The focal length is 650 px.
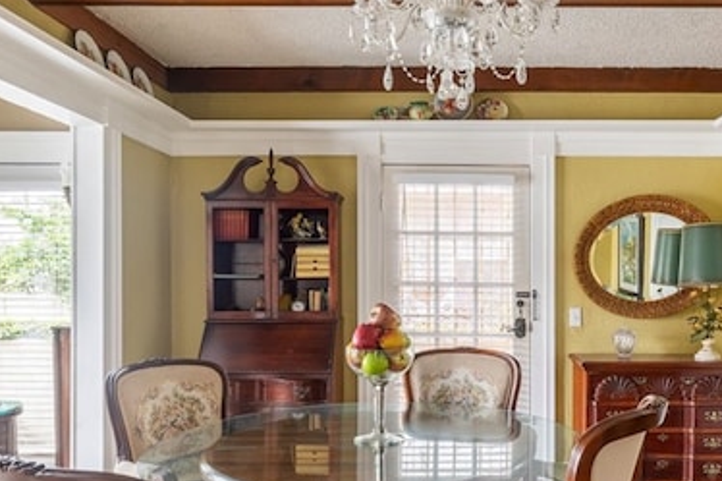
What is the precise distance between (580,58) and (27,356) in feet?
12.8

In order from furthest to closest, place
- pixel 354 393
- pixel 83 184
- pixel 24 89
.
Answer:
pixel 354 393 > pixel 83 184 > pixel 24 89

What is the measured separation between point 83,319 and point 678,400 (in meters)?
3.22

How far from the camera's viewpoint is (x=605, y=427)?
1396mm

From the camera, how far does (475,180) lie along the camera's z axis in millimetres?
4119

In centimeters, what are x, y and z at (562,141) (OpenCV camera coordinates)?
(129, -63, 402)

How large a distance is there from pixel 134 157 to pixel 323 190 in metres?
1.06

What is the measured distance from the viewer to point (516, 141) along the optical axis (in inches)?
161

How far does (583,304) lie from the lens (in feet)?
13.0

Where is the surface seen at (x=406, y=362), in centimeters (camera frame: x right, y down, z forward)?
(16, 41, 214)

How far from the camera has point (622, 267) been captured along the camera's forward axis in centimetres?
395

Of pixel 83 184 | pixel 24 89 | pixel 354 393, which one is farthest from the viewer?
pixel 354 393

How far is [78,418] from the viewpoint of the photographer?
3.46 metres

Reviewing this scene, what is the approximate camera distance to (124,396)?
2549 mm

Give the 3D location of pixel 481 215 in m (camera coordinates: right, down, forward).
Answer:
(0.78, -0.16, 4.11)

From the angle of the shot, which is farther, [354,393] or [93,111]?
[354,393]

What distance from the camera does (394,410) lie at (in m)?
2.82

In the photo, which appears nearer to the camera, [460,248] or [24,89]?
[24,89]

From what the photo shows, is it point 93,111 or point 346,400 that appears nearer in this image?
point 93,111

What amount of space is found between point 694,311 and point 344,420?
251 centimetres

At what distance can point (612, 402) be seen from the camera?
11.5 ft

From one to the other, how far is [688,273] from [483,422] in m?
1.89

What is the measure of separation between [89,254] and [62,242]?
103 centimetres
